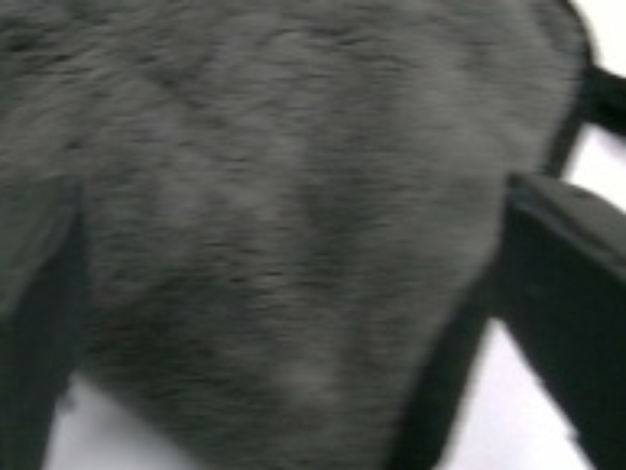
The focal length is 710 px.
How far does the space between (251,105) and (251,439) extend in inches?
2.81

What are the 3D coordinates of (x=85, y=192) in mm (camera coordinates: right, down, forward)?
(-47, -9, 139)

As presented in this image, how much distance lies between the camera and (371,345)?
0.144 metres

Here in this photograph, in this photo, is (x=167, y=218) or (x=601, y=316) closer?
(x=601, y=316)

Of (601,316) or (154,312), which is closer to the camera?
(601,316)

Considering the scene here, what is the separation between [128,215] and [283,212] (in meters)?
0.033

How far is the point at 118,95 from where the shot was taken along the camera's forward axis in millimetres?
150

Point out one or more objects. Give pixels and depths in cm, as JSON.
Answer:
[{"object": "folded dark grey microfibre cloth", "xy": [147, 118], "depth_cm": 15.0}]

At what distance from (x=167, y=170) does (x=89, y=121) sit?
2.0cm

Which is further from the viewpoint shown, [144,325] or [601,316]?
[144,325]

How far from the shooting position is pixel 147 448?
0.140 metres

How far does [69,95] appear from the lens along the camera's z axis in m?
0.147

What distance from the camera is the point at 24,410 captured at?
6.9cm

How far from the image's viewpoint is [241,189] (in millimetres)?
150

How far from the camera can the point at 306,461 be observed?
133mm

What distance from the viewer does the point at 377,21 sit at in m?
0.175

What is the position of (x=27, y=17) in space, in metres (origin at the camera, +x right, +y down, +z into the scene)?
(-0.065, -0.049, 0.150)
